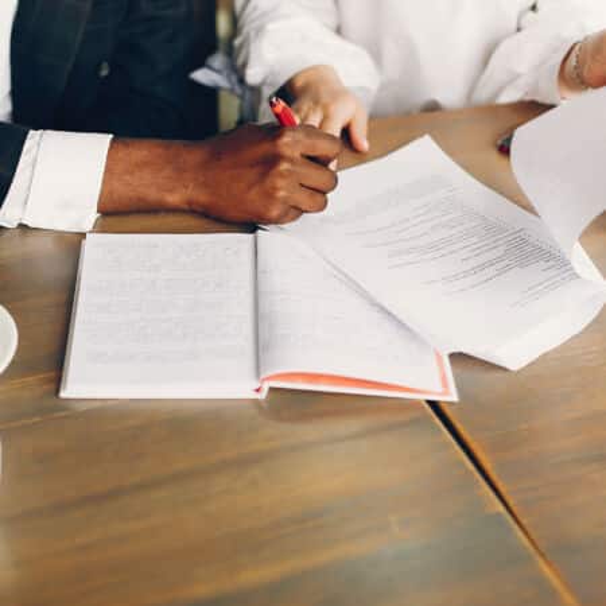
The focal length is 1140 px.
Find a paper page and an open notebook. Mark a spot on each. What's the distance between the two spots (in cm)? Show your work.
Paper page: at (164, 318), depth ≈ 87.6 cm
Open notebook: at (233, 323), depth ≈ 87.2 cm
Offset in the image plane ≈ 5.3 cm
Depth offset = 87.6 − 87.2 = 0.4 cm
Total distance = √(offset in the image plane² + depth offset²) = √(5.3² + 0.4²) = 5.3 cm
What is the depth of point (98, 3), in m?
1.299
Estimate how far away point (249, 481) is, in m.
0.777
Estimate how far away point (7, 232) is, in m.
0.994
